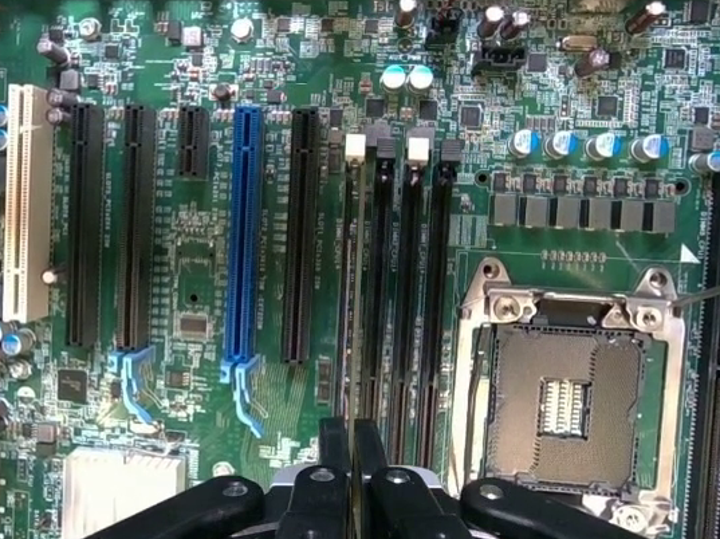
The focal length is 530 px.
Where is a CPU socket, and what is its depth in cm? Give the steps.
Position in the image: (569, 390)
Edges: (452, 385), (679, 404)
Size in pixels = √((679 - 452)² + (404 - 385)²) = 228 px
Real size ≈ 7.8 cm
Depth = focal length · real size / size in pixels = 530 · 7.8 / 228 = 18.1 cm
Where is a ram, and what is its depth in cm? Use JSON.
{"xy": [351, 310], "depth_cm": 19.1}
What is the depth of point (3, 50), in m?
0.20
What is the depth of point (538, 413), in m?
0.19
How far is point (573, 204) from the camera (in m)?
0.18
